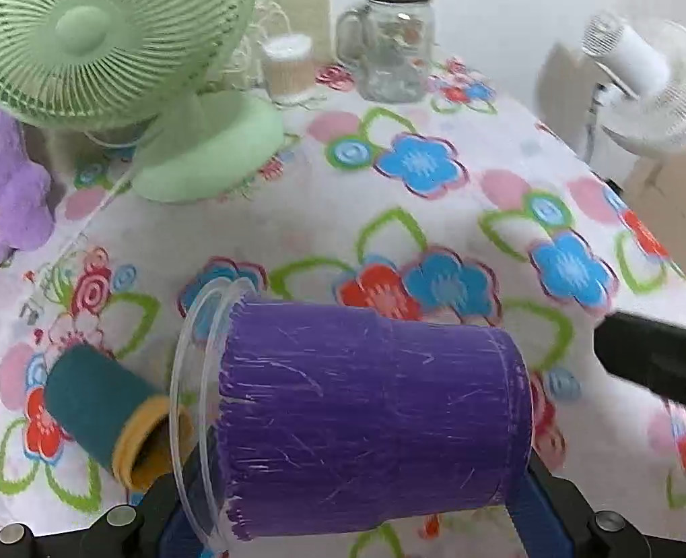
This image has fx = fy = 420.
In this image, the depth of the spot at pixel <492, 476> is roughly 84 millimetres.
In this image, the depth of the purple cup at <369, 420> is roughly 80 millimetres.
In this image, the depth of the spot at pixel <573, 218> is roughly 344 millimetres.
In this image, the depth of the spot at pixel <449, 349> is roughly 94 millimetres.
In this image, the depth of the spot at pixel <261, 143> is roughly 402 millimetres.
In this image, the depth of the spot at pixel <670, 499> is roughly 202 millimetres.
